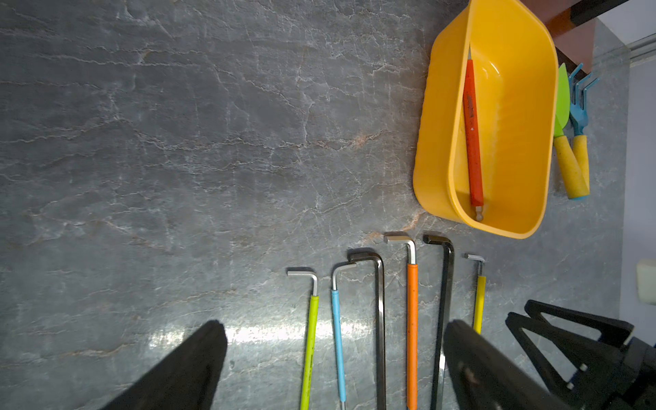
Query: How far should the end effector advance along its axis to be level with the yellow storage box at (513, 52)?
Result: 0.291m
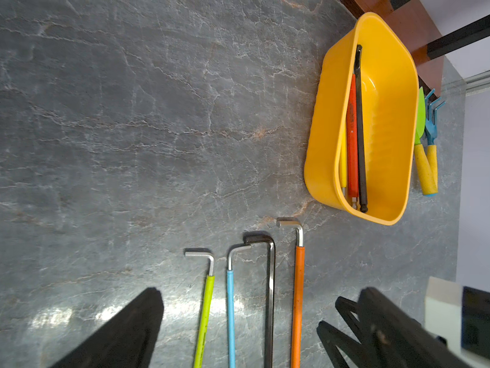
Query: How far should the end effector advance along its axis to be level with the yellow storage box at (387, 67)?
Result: 0.304m
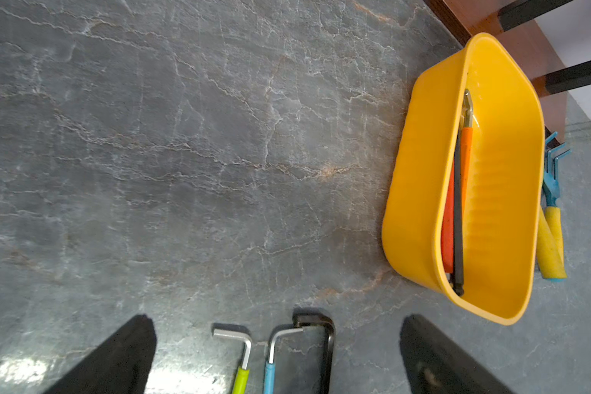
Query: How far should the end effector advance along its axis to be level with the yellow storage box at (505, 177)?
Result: 0.209m
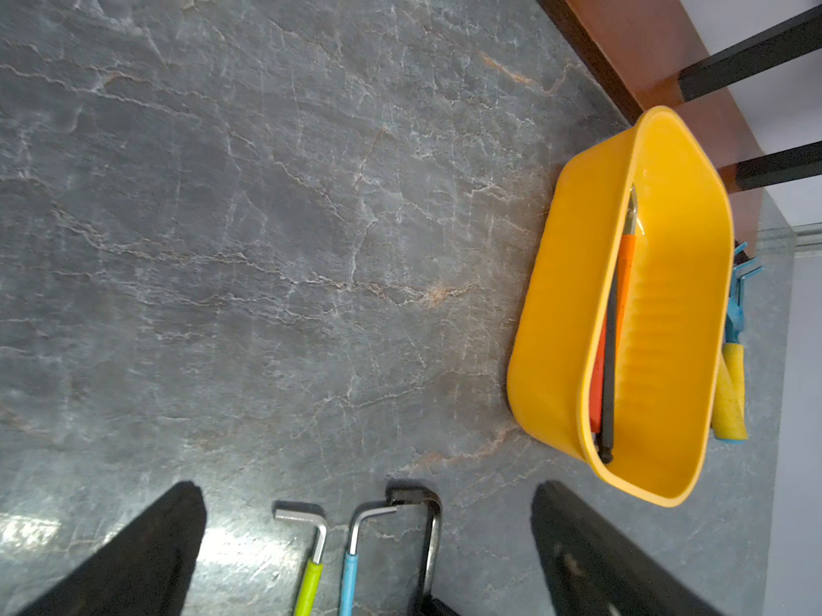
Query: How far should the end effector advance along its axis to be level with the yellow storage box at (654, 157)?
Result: 0.231m
